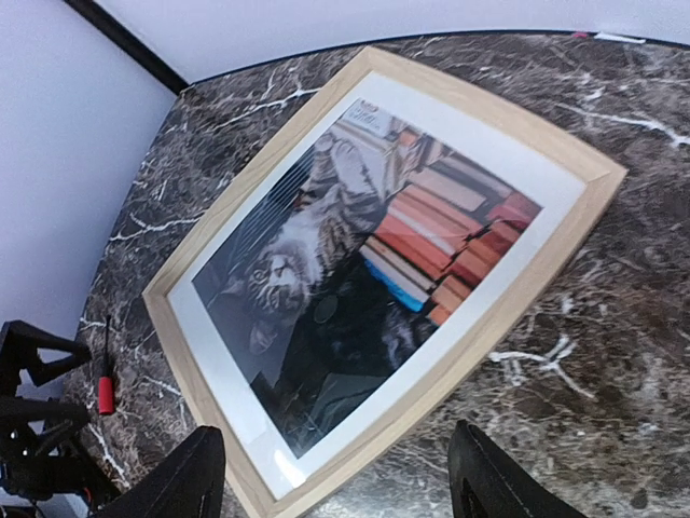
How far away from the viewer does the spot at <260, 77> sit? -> About 55.1 centimeters from the camera.
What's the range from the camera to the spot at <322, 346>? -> It's 32.3 centimeters away.
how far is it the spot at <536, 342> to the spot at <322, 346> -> They're about 18.1 centimeters apart.
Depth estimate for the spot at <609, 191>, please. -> 23.5 centimeters from the camera.
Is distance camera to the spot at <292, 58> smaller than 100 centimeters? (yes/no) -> Yes
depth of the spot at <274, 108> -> 49.7 centimeters.
